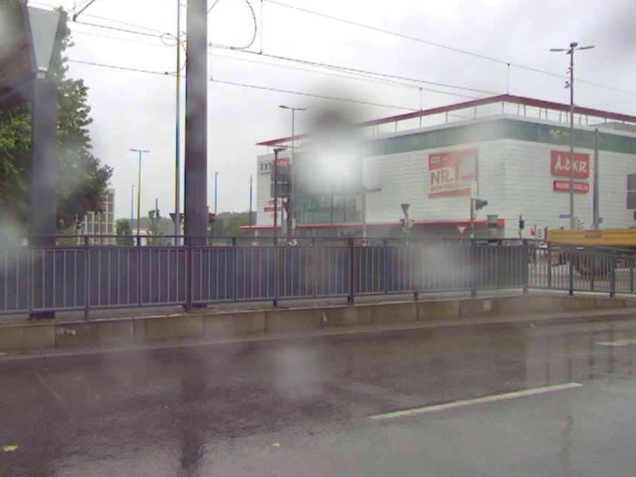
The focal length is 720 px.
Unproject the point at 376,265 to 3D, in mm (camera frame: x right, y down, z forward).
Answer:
(849, 391, 11444)

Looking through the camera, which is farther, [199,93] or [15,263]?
[199,93]

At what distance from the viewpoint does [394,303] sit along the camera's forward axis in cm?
1154

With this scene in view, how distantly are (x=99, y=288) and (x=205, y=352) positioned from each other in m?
1.47

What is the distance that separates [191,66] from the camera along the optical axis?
965cm

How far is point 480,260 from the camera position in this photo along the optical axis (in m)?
13.2

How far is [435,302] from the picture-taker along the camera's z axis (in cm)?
1221

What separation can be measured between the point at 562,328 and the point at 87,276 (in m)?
9.62

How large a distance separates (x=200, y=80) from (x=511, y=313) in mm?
6490

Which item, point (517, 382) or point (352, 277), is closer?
point (352, 277)

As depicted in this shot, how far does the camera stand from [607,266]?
15.8 m

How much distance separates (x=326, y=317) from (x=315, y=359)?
647 mm

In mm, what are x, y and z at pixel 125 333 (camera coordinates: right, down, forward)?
(-2285, 1090, 8368)

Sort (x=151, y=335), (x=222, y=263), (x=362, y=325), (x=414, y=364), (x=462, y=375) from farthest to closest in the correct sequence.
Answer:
(x=462, y=375), (x=414, y=364), (x=362, y=325), (x=222, y=263), (x=151, y=335)

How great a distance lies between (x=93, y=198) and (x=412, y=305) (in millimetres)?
47809

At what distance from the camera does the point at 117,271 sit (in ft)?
27.7

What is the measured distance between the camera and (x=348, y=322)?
10459 mm

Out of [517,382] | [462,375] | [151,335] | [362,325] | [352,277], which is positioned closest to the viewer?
[151,335]

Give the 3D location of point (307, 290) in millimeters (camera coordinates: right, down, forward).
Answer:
(-176, 717, 10516)

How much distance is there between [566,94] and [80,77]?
108ft

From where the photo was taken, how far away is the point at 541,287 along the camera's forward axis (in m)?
14.4

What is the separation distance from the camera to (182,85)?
942 centimetres

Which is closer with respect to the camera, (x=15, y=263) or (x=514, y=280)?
(x=15, y=263)
